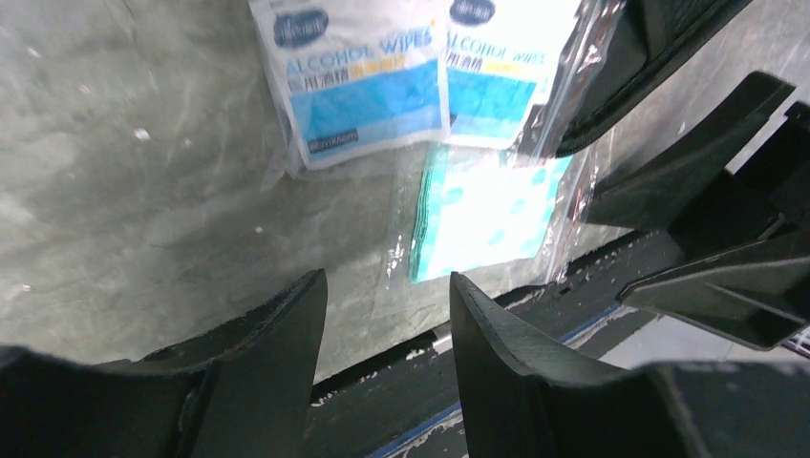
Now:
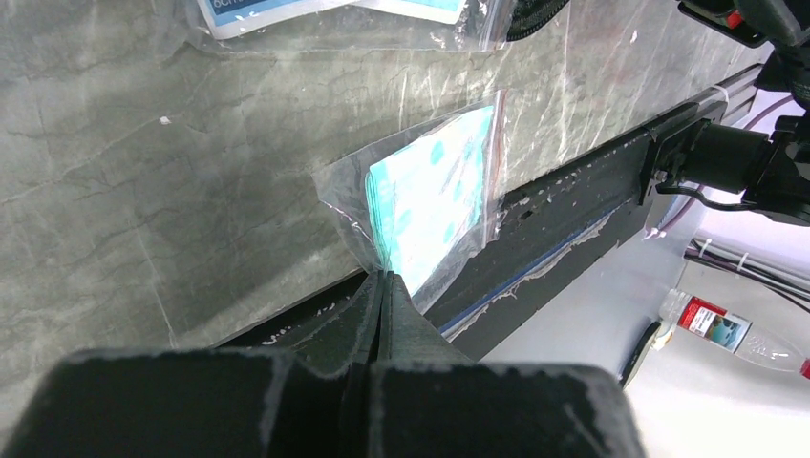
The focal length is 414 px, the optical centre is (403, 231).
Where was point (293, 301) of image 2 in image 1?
[341, 369]
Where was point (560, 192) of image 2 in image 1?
[598, 270]
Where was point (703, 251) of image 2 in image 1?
hidden
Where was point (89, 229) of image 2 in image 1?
[192, 313]
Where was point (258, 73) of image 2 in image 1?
[335, 191]
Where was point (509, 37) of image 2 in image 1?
[557, 154]
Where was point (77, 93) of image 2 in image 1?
[200, 215]
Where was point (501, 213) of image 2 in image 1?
[538, 291]
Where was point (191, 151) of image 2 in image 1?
[275, 251]
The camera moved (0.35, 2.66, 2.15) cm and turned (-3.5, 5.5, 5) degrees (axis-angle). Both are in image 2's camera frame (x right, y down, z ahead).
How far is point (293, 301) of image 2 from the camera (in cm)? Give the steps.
Match in image 1: (341, 369)
Lens distortion: small
Corrected for the turn = (341, 369) rotated by (3.5, -5.5, -5) degrees = (313, 350)
Disparity in y = 350 - 301 = 49 px
Pixels from centre = 350 - 231 = 119 px
Depth = (focal length · move down - pixels from centre · move ahead) / disparity = (414 · 2.66 - 119 · 2.15) / 49 = (1101.24 - 255.85) / 49 = 845.39 / 49 = 17.3 cm
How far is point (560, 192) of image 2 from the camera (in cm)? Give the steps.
Match in image 1: (598, 270)
Lens distortion: small
Corrected for the turn = (598, 270) rotated by (3.5, -5.5, -5) degrees = (552, 229)
Disparity in y = 229 - 192 = 37 px
Pixels from centre = 229 - 231 = -2 px
Depth = (focal length · move down - pixels from centre · move ahead) / disparity = (414 · 2.66 - (-2) · 2.15) / 37 = (1101.24 - (-4.3)) / 37 = 1105.54 / 37 = 29.9 cm
